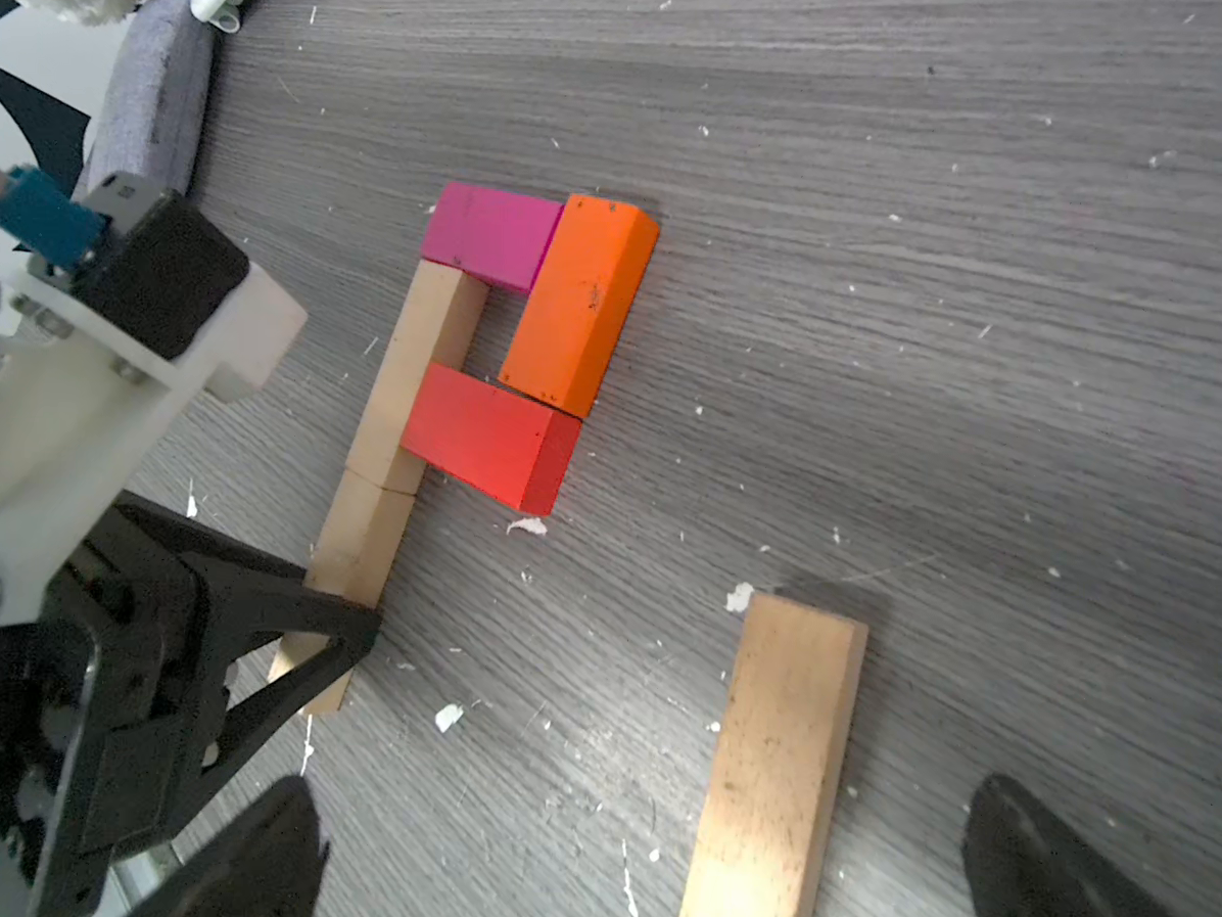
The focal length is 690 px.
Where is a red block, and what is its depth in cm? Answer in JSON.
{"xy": [482, 432], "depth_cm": 21.4}
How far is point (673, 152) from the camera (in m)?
0.217
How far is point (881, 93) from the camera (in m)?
0.184
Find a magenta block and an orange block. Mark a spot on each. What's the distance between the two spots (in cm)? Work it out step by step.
Magenta block: pixel (489, 233), depth ≈ 23.2 cm
Orange block: pixel (605, 233), depth ≈ 20.5 cm
Offset across the image ≈ 4.1 cm
Depth offset = 23.2 - 20.5 = 2.7 cm
Total distance = √(offset across the image² + depth offset²) = √(4.1² + 2.7²) = 4.9 cm
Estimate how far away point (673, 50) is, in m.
0.227
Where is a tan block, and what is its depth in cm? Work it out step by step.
Location: (789, 709)
Opposite edges: (707, 794), (830, 821)
Size in pixels = √((830 - 707)² + (821 - 794)²) = 126 px
Real size ≈ 2.6 cm
Depth = focal length × real size / size in pixels = 690 × 2.6 / 126 = 14.2 cm
